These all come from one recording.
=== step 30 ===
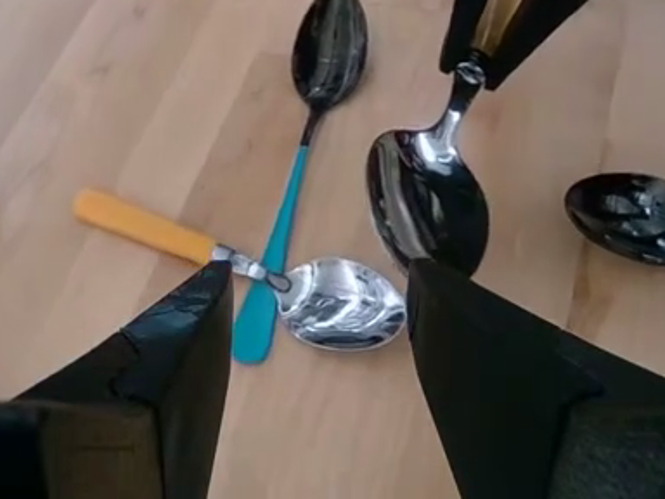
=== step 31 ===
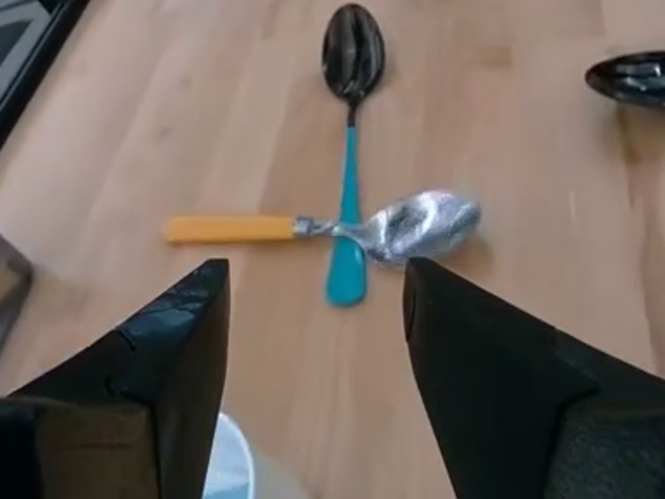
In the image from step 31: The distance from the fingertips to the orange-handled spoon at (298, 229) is 19.1 cm.
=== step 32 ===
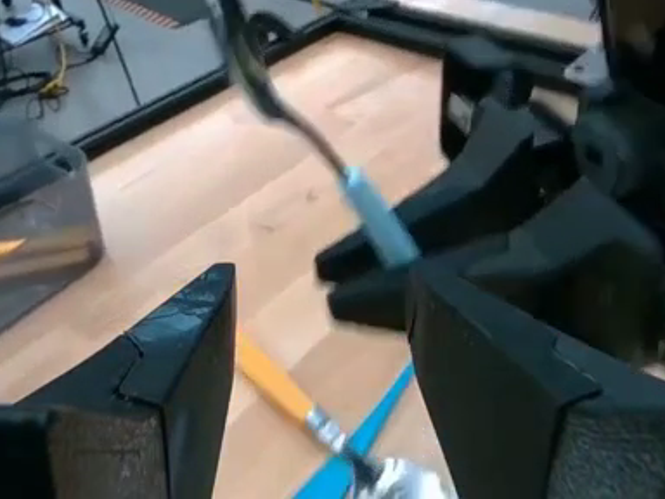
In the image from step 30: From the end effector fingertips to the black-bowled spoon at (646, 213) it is 17.9 cm.
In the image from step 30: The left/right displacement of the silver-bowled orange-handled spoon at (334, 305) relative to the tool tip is 2.1 cm right.
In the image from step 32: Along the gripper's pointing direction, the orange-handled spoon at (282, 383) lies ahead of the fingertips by 16.3 cm.
